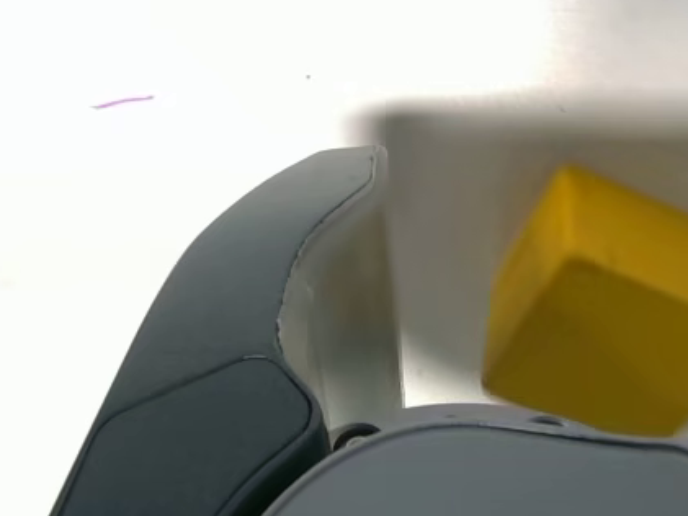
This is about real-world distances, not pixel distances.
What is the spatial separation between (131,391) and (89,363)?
0.549 ft

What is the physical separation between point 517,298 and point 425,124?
0.149ft

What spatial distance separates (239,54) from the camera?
151 millimetres

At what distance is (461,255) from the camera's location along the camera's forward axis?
0.539ft

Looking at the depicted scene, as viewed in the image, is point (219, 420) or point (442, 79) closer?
point (219, 420)

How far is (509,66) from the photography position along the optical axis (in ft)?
0.442

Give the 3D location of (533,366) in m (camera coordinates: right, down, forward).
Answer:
(0.038, 0.022, 0.128)

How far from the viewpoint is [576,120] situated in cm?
13.7

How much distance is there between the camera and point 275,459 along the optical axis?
66 mm

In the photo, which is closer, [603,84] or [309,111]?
[603,84]

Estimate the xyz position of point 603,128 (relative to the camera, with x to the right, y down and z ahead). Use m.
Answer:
(0.058, -0.029, 0.136)

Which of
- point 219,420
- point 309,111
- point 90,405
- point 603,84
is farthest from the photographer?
point 90,405

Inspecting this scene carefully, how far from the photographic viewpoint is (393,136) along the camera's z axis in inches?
5.95

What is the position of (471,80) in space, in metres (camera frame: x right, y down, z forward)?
(0.029, -0.040, 0.139)

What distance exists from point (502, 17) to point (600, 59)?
23 millimetres

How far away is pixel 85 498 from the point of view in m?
0.065

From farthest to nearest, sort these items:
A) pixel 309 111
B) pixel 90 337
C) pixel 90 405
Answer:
1. pixel 90 405
2. pixel 90 337
3. pixel 309 111

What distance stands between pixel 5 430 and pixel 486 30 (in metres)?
0.242

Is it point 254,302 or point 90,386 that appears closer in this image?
point 254,302

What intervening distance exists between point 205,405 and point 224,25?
104 mm

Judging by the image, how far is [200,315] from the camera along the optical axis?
0.273ft

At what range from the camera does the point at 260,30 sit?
5.74 inches

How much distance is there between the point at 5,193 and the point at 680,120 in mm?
185
